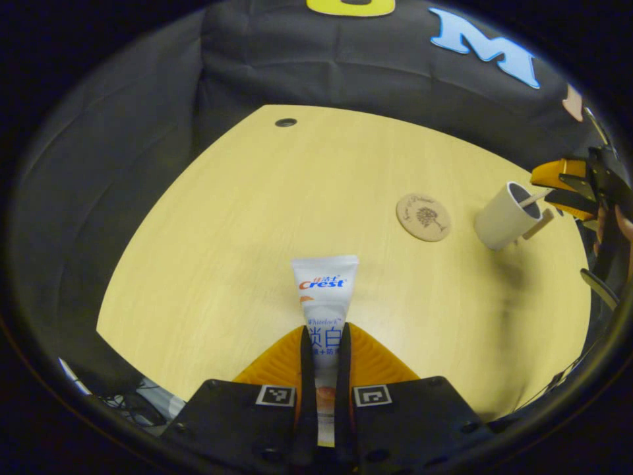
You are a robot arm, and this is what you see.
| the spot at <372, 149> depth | 410mm. |
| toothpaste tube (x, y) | <324, 310> |
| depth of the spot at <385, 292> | 246mm. |
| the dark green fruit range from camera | Dark green fruit not found. |
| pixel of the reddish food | No reddish food in this image. |
